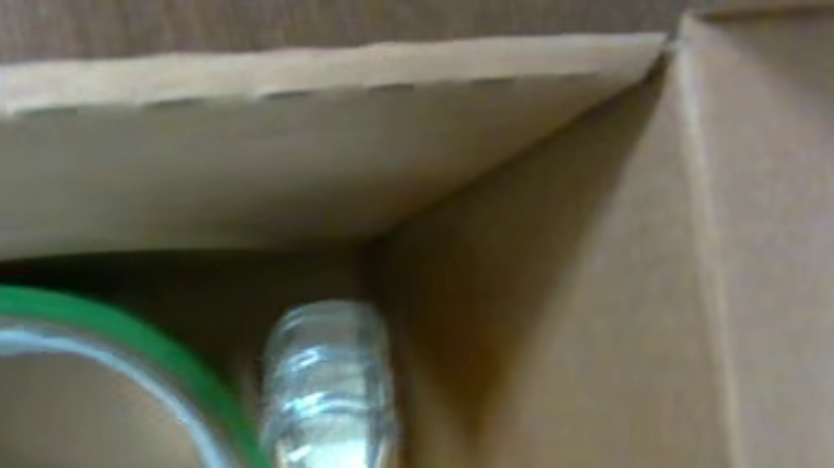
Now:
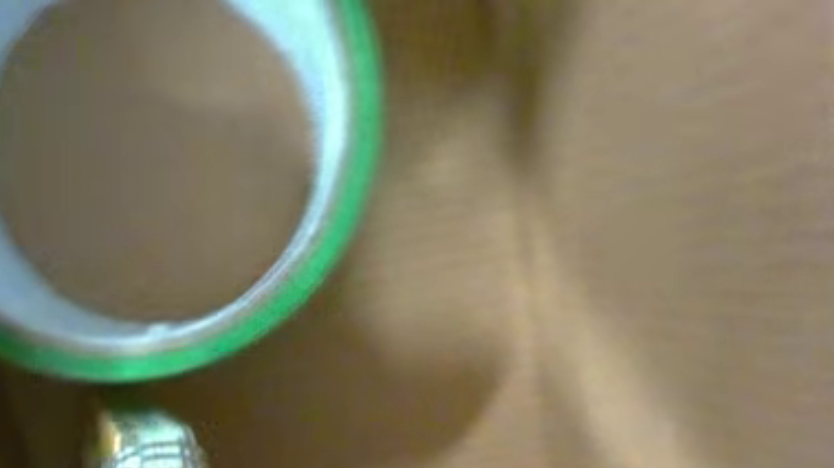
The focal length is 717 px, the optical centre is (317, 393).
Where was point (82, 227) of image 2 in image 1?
out of view
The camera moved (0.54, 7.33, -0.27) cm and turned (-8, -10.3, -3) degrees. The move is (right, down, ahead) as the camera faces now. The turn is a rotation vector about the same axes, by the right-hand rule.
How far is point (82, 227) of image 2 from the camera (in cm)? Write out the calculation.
Same point in image 1: out of view, so can't triangulate
Estimated depth ≈ 16.8 cm
